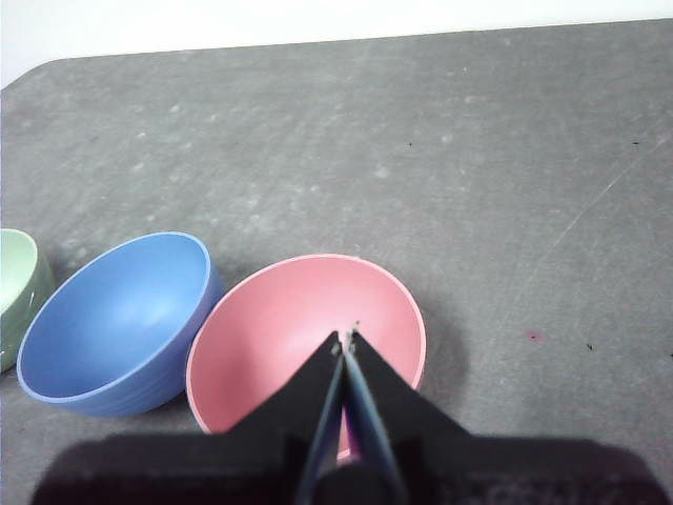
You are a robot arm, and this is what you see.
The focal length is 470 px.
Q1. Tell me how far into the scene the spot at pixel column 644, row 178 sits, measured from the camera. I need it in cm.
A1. I'd say 44 cm.

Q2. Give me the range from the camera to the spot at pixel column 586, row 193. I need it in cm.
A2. It's about 44 cm away.

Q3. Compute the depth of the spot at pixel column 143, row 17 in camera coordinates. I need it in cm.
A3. It's about 82 cm away.

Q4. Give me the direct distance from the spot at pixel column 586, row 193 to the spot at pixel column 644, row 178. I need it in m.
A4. Around 0.06 m.

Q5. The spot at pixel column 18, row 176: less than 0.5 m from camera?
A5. no

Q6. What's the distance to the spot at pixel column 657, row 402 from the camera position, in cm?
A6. Its depth is about 30 cm.

